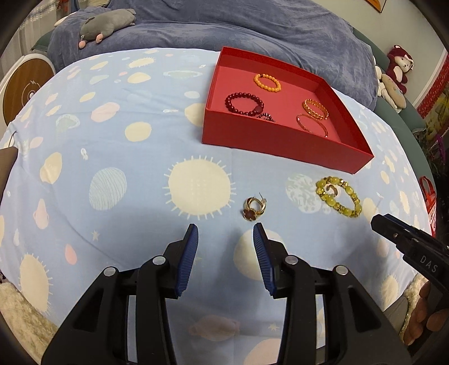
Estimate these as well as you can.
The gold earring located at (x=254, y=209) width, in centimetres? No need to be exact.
Roughly 2 centimetres.
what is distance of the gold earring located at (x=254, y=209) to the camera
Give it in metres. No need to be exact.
Roughly 0.16 metres.
